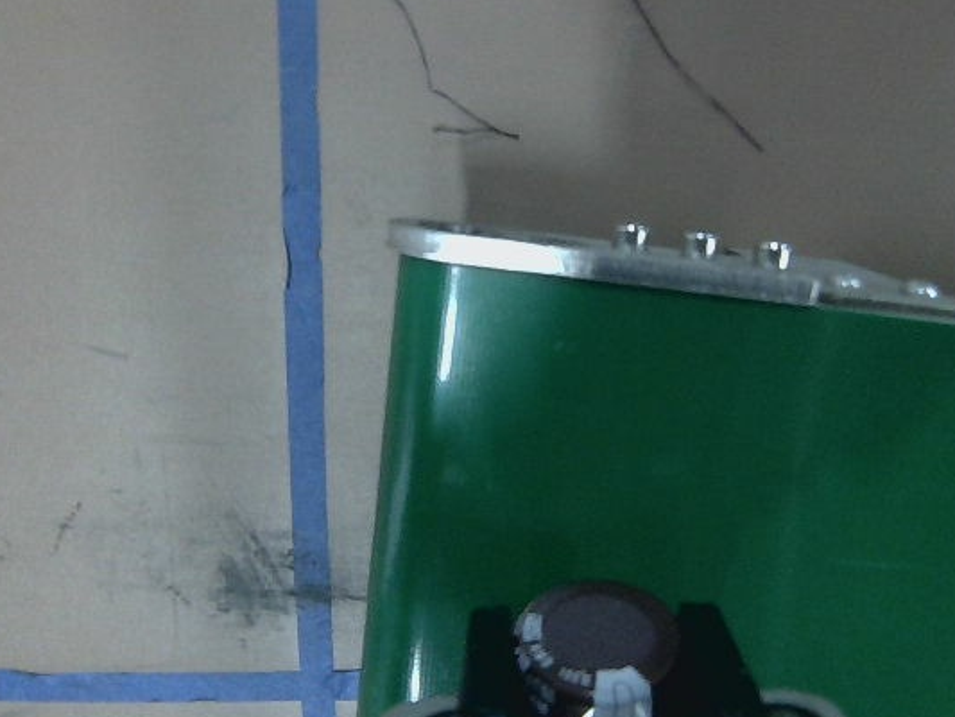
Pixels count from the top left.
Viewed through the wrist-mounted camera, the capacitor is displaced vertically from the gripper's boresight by 13 millimetres up.
